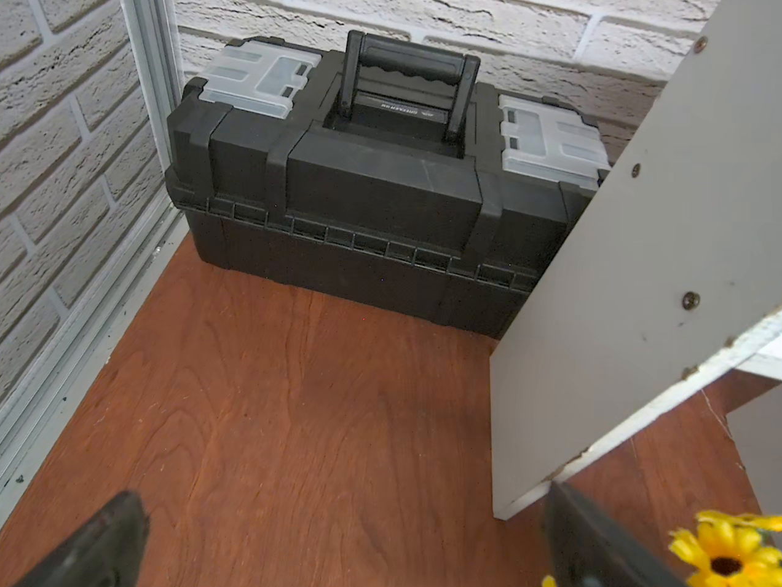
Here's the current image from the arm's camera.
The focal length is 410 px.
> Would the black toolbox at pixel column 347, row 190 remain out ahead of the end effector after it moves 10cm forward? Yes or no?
yes
